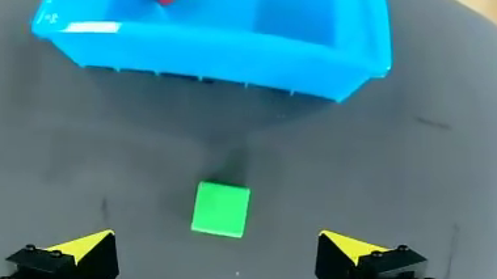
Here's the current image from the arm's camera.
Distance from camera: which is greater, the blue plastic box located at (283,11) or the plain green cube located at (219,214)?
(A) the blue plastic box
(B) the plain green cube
A
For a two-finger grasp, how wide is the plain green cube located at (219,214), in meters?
0.031 meters.
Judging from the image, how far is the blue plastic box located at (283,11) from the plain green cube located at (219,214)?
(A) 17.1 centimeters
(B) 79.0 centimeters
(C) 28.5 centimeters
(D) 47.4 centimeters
A
